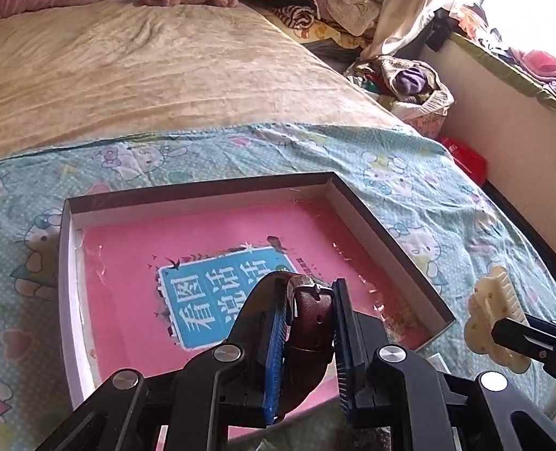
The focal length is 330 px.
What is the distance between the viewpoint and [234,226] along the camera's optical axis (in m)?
0.334

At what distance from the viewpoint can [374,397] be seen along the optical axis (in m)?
0.067

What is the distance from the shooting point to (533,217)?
1340 millimetres

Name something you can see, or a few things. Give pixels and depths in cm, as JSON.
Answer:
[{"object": "wristwatch", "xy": [308, 326], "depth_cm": 10.0}, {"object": "clip", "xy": [492, 315], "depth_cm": 17.6}, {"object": "shallow open box", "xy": [69, 277], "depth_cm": 22.5}]

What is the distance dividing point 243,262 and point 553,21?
2.422 meters

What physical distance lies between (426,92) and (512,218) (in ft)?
2.657

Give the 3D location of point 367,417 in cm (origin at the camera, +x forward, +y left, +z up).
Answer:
(6.5, -1.9, -4.4)

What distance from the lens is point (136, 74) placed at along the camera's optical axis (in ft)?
1.790

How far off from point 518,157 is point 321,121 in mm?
1397

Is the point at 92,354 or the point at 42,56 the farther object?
the point at 42,56

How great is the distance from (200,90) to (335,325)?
0.559 meters

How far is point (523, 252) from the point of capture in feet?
1.464

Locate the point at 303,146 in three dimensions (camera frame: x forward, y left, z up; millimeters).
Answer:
(474, -37, 115)

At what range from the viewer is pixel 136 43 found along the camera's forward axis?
0.665 m

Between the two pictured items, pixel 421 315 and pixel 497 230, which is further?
pixel 497 230

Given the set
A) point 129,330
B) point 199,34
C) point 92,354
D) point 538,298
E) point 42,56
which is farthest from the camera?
point 199,34

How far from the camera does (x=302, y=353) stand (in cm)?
10.0

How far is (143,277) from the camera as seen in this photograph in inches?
10.40
